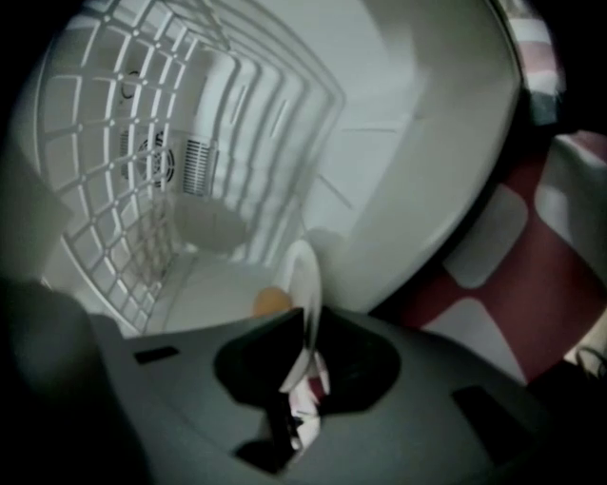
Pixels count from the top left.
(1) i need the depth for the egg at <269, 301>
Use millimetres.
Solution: 142 mm.
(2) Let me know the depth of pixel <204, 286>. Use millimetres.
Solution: 221 mm.
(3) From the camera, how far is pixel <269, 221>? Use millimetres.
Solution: 255 mm.
